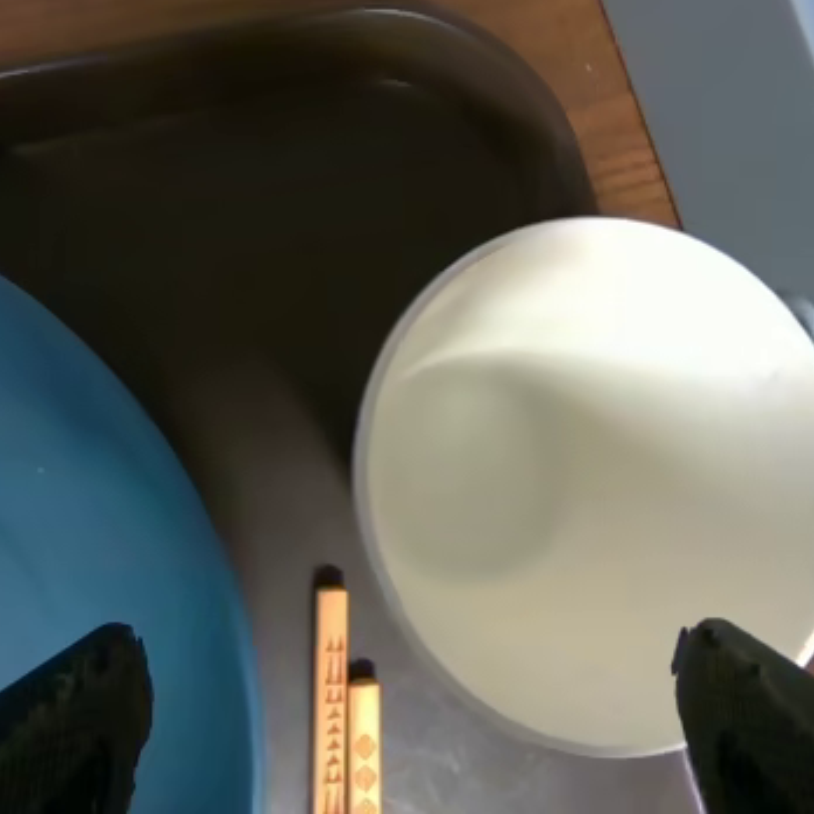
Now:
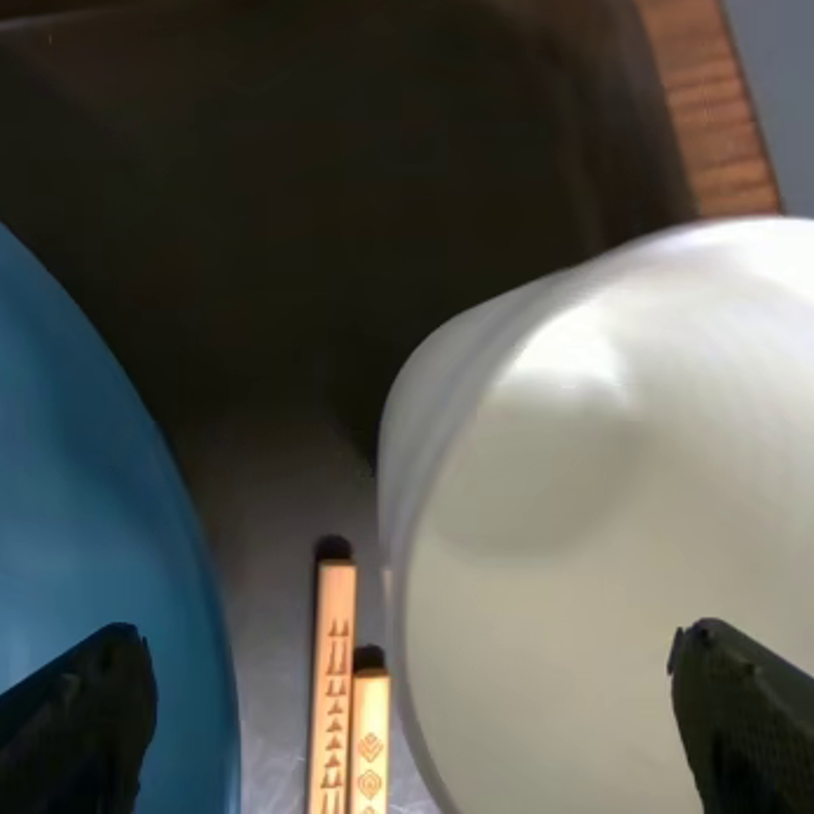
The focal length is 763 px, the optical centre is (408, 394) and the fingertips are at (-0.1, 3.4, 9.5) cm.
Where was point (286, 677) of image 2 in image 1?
[292, 690]
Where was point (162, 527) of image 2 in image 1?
[186, 543]
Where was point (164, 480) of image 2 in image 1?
[189, 504]
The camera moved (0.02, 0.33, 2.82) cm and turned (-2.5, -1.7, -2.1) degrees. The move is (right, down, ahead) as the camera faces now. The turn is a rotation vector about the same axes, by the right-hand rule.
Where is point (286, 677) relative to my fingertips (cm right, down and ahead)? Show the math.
Match in image 1: (292, 690)
Lens distortion: small
Corrected for the turn = (292, 690) rotated by (2.5, 1.7, 2.1) degrees = (307, 647)
Parallax in y = 647 - 677 = -30 px
Pixels from centre = 647 - 394 = 253 px
Depth = (focal length * move down - pixels from centre * move ahead) / parallax = (763 * 0.33 - 253 * 2.82) / (-30) = (251.79 - 713.46) / (-30) = -461.67 / (-30) = 15.4 cm
Right of the camera = (x - centre x) * depth / focal length = (286 - 408) * 15.4 / 763 = -2.5 cm
Down from the camera = (y - centre y) * depth / focal length = (677 - 394) * 15.4 / 763 = 5.7 cm
Offset = (right, down, depth) - fingertips = (-2.5, 5.7, 15.4) - (-0.1, 3.4, 9.5) = (-2.4, 2.3, 5.9) cm
If I closed now, would that point be between the fingertips? no
